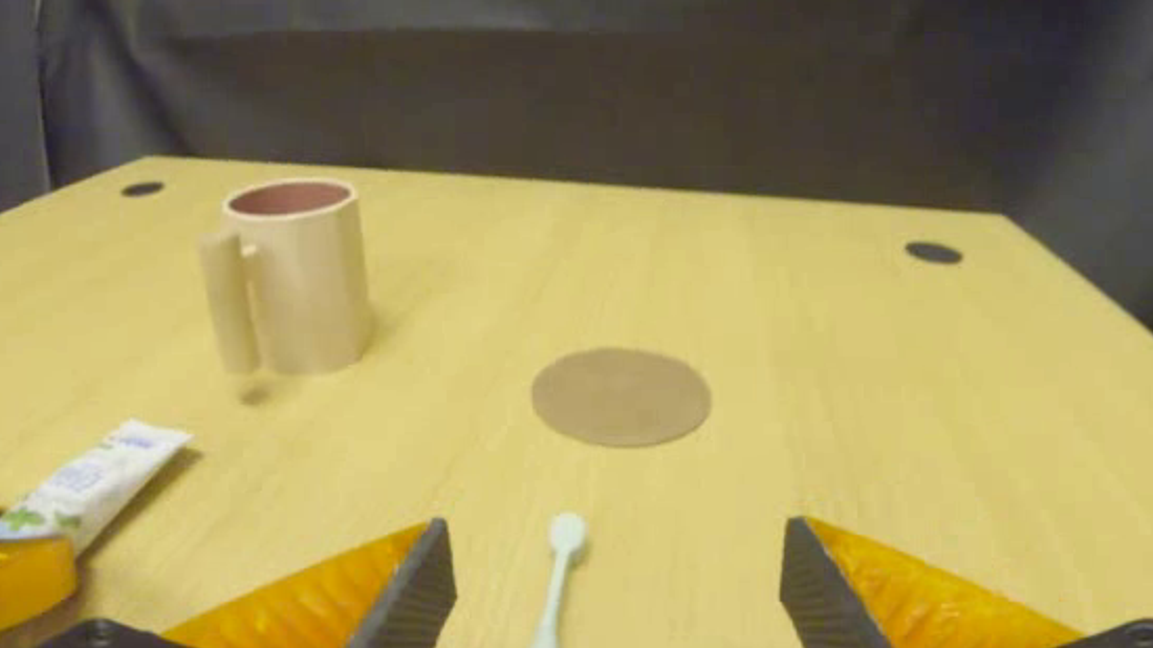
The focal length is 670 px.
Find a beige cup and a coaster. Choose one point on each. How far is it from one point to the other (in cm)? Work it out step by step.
Beige cup: pixel (281, 250), depth ~ 30.7 cm
Coaster: pixel (617, 397), depth ~ 34.0 cm
Offset across the image ~ 18.9 cm
Depth offset = 34.0 - 30.7 = 3.3 cm
Total distance = sqrt(offset across the image**2 + depth offset**2) = sqrt(18.9**2 + 3.3**2) = 19.2 cm
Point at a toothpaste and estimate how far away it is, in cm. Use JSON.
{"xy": [124, 454], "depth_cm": 22.2}
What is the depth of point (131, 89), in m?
0.816
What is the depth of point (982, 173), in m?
0.655
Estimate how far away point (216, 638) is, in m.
0.079
